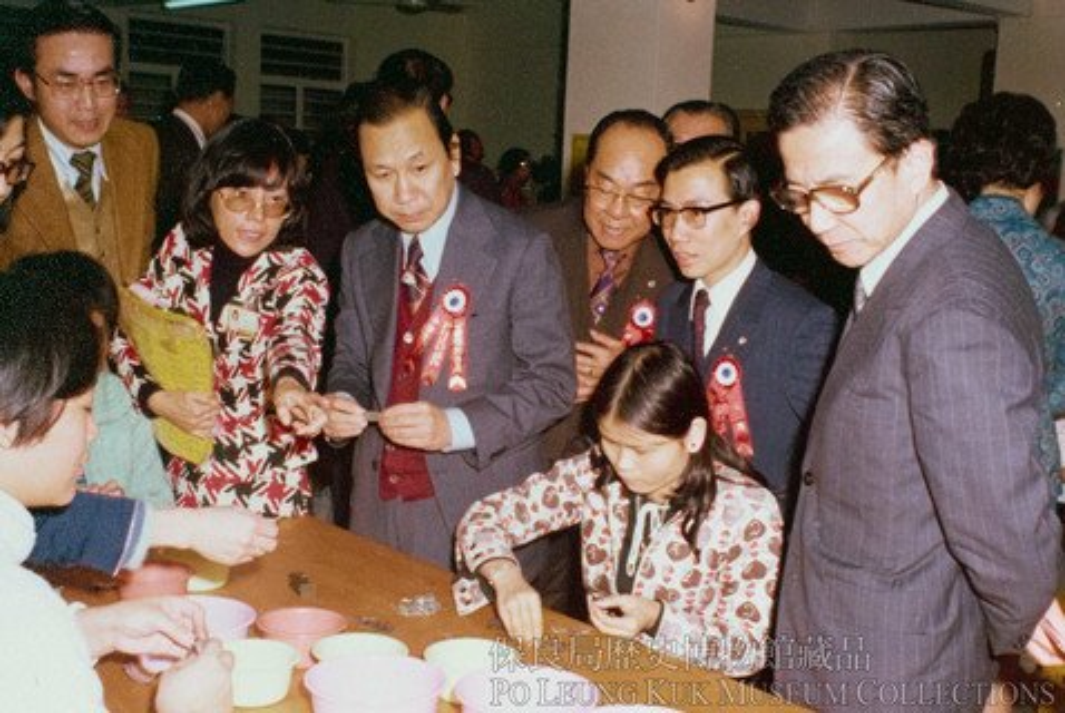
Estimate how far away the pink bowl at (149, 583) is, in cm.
168.5
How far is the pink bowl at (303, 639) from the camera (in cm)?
160.1
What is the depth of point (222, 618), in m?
1.57
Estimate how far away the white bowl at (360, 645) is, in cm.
151.9
